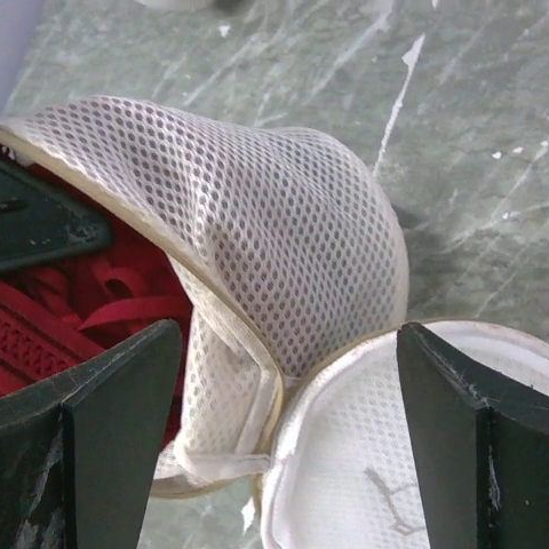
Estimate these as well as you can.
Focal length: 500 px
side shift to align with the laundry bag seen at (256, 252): 1.4cm left.
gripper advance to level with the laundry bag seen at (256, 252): 5.0cm.
